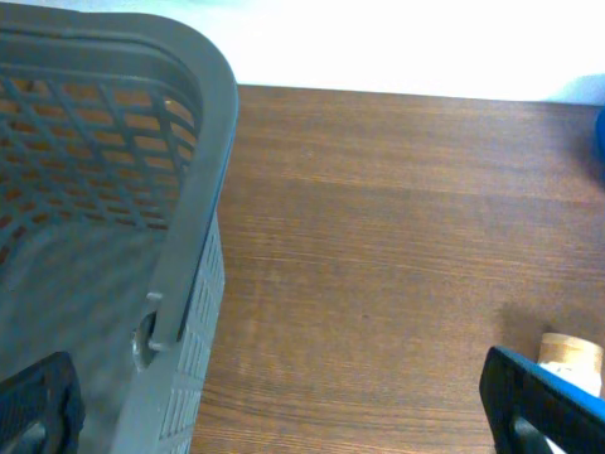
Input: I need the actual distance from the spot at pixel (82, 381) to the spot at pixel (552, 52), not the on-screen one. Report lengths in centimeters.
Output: 63.3 centimeters.
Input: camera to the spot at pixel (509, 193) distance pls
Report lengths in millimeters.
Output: 503 millimeters.
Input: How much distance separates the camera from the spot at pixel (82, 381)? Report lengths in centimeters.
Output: 39.5 centimeters.
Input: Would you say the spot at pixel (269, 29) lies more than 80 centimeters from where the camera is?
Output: No.
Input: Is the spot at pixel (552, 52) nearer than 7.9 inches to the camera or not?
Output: No.
